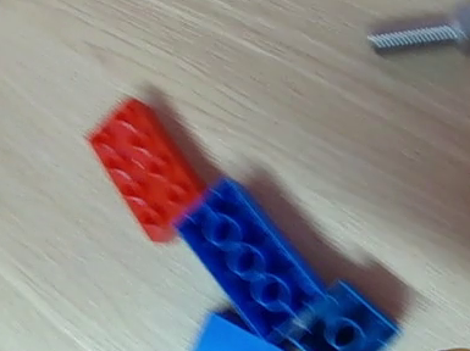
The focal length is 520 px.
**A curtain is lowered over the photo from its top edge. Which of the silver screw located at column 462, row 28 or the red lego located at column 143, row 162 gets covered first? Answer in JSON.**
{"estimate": "the silver screw"}

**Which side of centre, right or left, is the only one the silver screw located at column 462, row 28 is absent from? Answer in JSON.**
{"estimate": "left"}

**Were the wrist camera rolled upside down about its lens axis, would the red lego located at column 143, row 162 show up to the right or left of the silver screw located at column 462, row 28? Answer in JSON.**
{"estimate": "right"}

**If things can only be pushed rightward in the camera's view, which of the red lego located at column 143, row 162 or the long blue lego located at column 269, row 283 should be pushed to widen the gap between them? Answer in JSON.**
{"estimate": "the long blue lego"}

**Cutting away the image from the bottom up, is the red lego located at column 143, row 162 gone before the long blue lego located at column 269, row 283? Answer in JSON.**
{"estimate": "no"}

